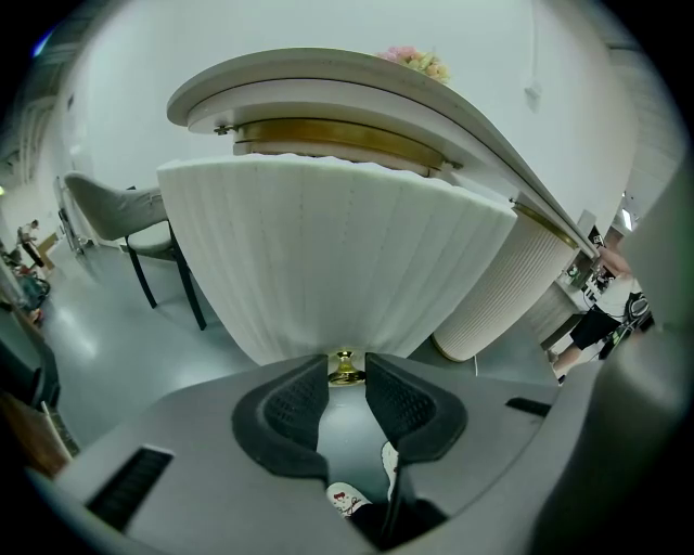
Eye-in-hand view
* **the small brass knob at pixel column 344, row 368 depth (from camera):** 10.8 centimetres
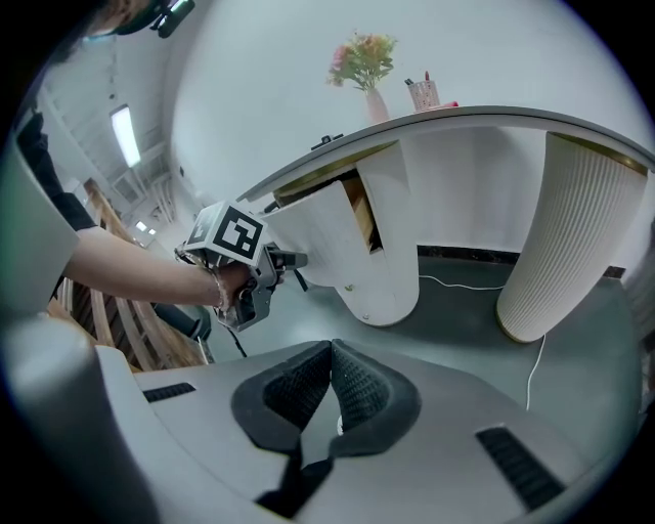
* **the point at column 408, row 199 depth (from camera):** 37.4 centimetres
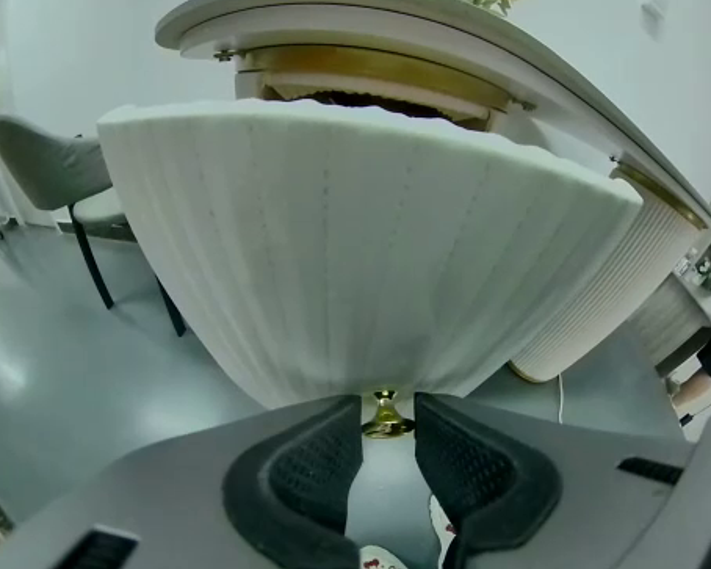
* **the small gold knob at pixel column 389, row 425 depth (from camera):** 10.0 centimetres
